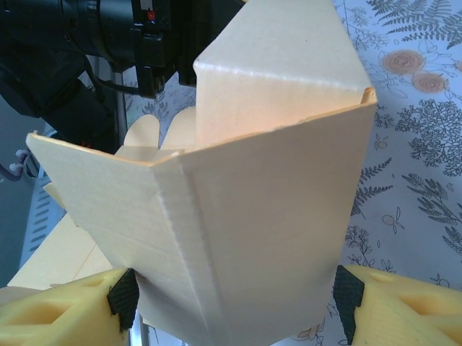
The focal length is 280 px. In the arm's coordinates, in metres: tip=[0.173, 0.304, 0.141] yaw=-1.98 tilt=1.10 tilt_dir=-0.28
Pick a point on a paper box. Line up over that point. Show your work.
Paper box: pixel (228, 218)
Where the gripper would land: (236, 280)
Gap right in the picture ≈ 0.007 m, after correcting for the viewing angle (in raw pixels, the point is left of the landing spot)
Gap up in the picture ≈ 0.003 m
Picture right, in the arm's axes = (cos(yaw), sin(yaw)) = (cos(-1.98), sin(-1.98)) = (-0.398, -0.917)
Picture up, in the arm's axes = (-sin(yaw), cos(yaw)) = (0.917, -0.398)
Move = gap right × picture right + gap up × picture up = 0.007 × (-0.398, -0.917) + 0.003 × (0.917, -0.398) = (0.000, -0.008) m
Target = tip + move = (0.173, 0.304) + (0.000, -0.008) = (0.173, 0.296) m
Distance to move = √(0.000² + (-0.008)²) = 0.008 m
Lined up before the move (within 0.02 m)? 0.008 < 0.02, so yes
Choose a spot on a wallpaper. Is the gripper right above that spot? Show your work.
Wallpaper: pixel (405, 230)
Where the gripper would land: (236, 280)
Gap right in the picture ≈ 0.099 m
Gap up in the picture ≈ 0.060 m
Picture right, in the arm's axes = (cos(yaw), sin(yaw)) = (cos(-1.98), sin(-1.98)) = (-0.398, -0.917)
Picture up, in the arm's axes = (-sin(yaw), cos(yaw)) = (0.917, -0.398)
Move = gap right × picture right + gap up × picture up = 0.099 × (-0.398, -0.917) + 0.060 × (0.917, -0.398) = (0.016, -0.115) m
Target = tip + move = (0.173, 0.304) + (0.016, -0.115) = (0.189, 0.189) m
Distance to move = √(0.016² + (-0.115)²) = 0.116 m
Lined up (within 0.02 m)? 0.116 ≥ 0.02, so no
